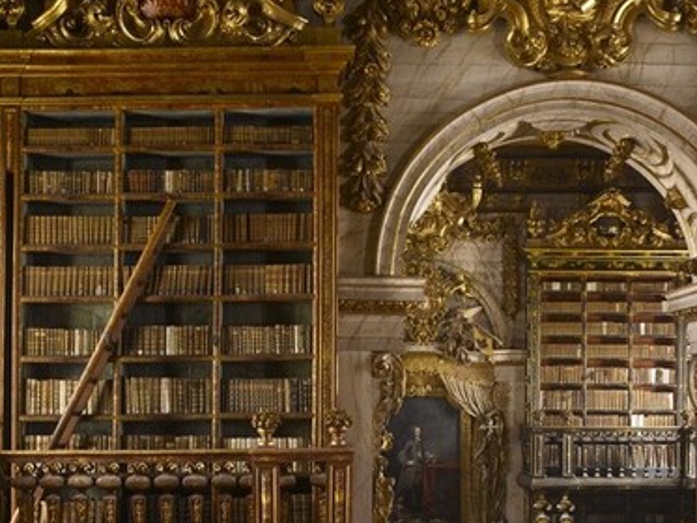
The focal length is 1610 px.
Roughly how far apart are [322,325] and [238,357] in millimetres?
509

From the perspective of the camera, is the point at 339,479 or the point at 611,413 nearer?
the point at 339,479

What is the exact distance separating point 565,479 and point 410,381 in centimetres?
162

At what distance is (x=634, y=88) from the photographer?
31.9 ft

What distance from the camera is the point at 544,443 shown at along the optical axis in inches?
554

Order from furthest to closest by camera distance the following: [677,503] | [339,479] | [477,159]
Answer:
[677,503], [477,159], [339,479]

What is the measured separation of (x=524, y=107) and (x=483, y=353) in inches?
191

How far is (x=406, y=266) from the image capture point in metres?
13.9

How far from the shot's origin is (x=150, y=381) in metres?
9.21

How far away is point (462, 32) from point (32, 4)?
8.51 ft

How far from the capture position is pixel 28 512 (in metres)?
8.73

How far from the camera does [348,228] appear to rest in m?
9.64

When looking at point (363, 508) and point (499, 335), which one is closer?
point (363, 508)

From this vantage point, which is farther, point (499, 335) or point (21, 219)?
point (499, 335)

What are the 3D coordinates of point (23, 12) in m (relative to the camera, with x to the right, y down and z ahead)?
(-1.85, -1.42, 9.29)

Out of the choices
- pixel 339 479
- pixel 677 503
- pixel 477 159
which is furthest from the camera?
pixel 677 503

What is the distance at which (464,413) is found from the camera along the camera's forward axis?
14341mm

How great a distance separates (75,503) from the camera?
29.2 ft

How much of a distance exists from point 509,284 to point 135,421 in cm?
575

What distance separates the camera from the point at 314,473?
8.77 m

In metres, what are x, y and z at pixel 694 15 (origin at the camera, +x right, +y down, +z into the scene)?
(2.09, -1.48, 9.67)

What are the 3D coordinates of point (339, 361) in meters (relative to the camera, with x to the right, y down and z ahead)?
(-0.06, 0.59, 9.52)

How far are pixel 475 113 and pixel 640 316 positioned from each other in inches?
201
